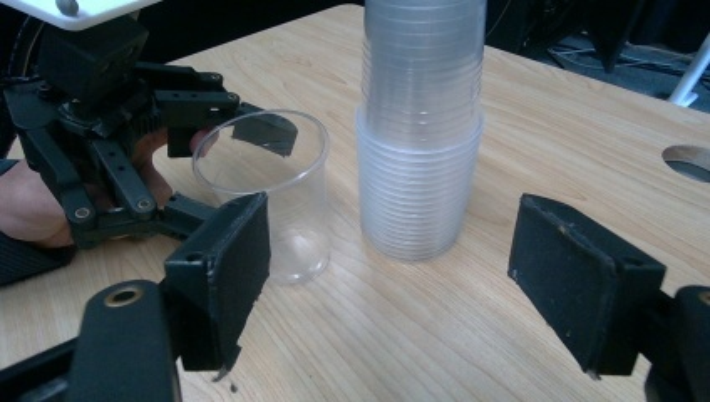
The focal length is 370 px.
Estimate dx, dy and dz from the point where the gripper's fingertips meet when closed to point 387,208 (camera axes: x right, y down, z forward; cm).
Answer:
(1.1, -0.2, 10.1)

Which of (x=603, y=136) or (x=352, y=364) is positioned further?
(x=603, y=136)

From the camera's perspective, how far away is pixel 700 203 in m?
0.263

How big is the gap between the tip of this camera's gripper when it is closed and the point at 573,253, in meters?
0.052

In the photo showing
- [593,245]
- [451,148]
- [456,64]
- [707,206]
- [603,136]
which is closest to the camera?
[593,245]

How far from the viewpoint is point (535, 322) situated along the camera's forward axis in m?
0.207

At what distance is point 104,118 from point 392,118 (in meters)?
0.142

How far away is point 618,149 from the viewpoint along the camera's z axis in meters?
0.313

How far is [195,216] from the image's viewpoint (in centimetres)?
17.1

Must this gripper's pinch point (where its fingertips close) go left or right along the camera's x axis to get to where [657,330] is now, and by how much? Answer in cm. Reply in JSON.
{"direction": "right", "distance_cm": 4.4}

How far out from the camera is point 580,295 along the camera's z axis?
0.074 m

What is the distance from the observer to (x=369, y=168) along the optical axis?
20.4cm

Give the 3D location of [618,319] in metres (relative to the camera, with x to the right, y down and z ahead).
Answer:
(0.049, 0.022, 0.067)

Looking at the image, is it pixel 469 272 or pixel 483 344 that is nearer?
pixel 483 344

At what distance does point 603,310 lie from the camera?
0.067m

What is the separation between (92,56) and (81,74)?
0.035 ft

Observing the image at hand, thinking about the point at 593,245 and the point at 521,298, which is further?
the point at 521,298

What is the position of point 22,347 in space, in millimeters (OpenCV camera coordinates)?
(-196, 87, 214)

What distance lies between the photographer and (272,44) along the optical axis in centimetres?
52.3

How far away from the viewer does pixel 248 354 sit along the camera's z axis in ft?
0.670

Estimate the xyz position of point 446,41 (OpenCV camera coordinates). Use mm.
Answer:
(38, -67, 152)

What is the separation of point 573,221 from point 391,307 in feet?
0.503

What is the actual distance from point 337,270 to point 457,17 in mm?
162

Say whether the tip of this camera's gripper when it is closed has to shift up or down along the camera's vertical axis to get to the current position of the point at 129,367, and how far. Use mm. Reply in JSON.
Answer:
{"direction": "down", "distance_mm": 16}

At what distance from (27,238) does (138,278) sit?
7.0 cm

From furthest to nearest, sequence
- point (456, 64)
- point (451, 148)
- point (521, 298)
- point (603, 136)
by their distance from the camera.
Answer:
point (603, 136) → point (521, 298) → point (451, 148) → point (456, 64)

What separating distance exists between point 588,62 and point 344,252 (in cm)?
188.7
